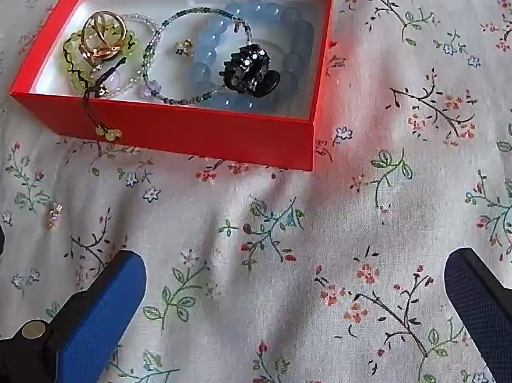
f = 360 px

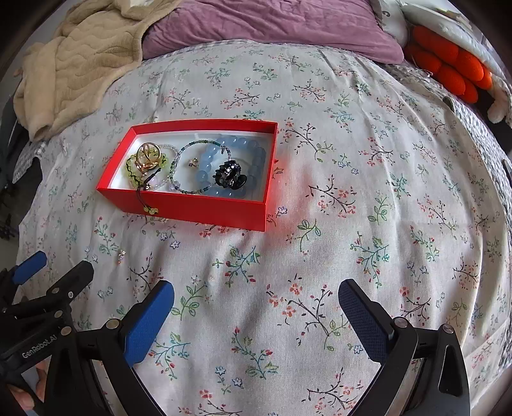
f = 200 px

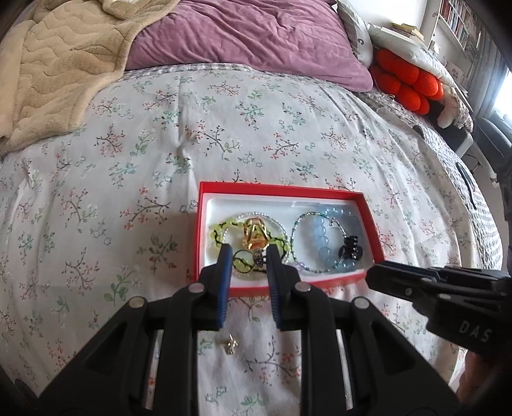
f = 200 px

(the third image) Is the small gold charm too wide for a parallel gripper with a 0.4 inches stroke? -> Yes
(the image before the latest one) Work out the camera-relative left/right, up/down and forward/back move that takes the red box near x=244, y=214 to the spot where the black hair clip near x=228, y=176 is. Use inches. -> Left: 0.5 inches; up: 1.2 inches; back: 0.0 inches
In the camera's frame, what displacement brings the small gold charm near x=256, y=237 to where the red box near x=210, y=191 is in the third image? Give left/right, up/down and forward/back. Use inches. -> Left: 1.6 inches; up: 1.6 inches; forward: 0.6 inches
